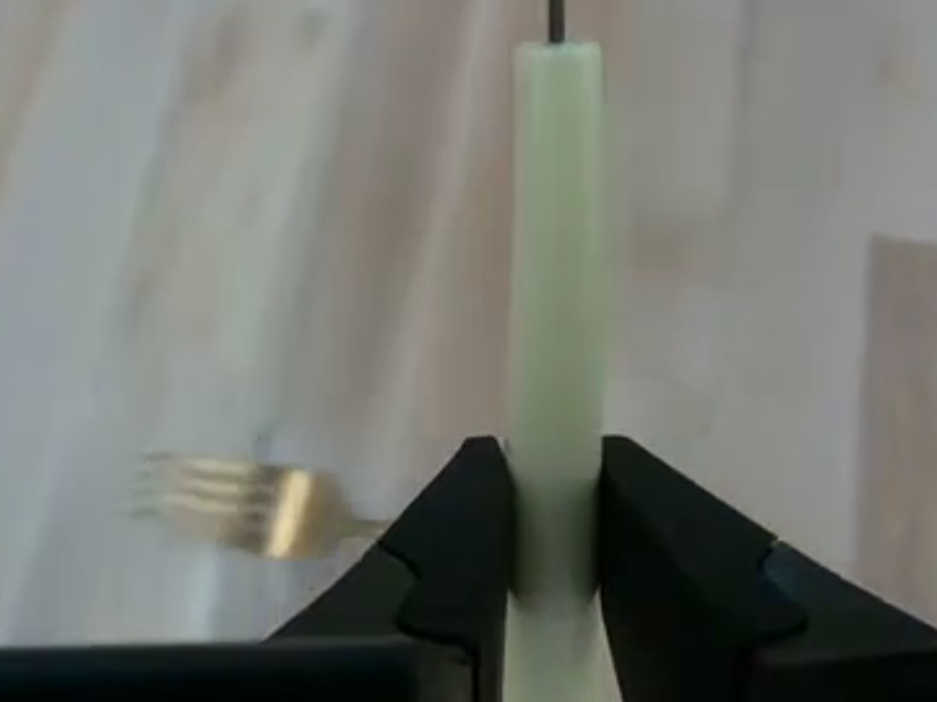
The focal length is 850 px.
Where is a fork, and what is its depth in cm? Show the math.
Location: (266, 508)
Edges: (257, 551), (267, 463)
Apparent size = sqrt((267 - 257)**2 + (551 - 463)**2) = 89 px
Physical size ~ 2.4 cm
Distance = focal length * physical size / apparent size = 850 * 2.4 / 89 = 22.9 cm
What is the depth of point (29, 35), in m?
0.268
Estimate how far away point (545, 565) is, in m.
0.097
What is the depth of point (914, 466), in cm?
23.5
